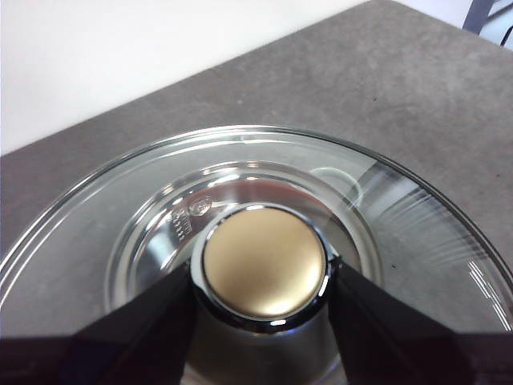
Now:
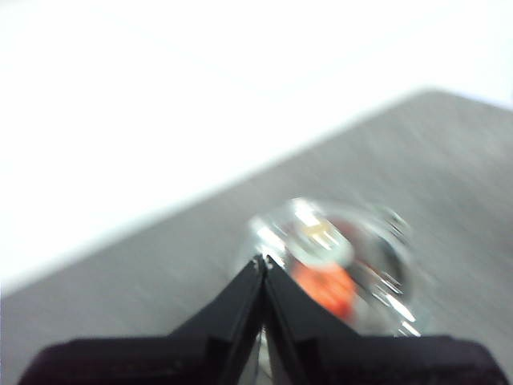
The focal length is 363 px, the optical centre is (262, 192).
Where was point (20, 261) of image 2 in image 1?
out of view
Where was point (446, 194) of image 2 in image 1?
[399, 138]
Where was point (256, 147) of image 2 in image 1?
[166, 60]
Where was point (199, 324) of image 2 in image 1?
on the gripper
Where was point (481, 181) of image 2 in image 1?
[437, 123]
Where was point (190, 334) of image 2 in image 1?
on the gripper
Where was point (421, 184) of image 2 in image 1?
[371, 124]
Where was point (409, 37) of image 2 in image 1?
out of view
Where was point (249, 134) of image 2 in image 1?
[156, 40]
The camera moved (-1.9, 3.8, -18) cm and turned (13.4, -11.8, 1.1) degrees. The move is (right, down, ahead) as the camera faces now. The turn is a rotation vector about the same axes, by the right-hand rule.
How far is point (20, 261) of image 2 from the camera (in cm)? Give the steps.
Same point in image 1: out of view, so can't triangulate
Depth by eye ≈ 74.0 cm
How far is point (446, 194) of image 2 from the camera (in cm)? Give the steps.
Same point in image 1: (399, 138)
Lens distortion: small
With the camera's turn undone = (399, 138) rotated by (-13.4, 11.8, -1.1) degrees = (491, 219)
Parallax in x = 491 - 446 = 45 px
Pixels from centre = 491 - 262 = 229 px
Depth = (focal length · move right - pixels from centre · move ahead) / parallax = (363 · (-1.9) - 229 · (-18)) / 45 = (-689.7 - (-4122)) / 45 = 3432.3 / 45 = 76.3 cm
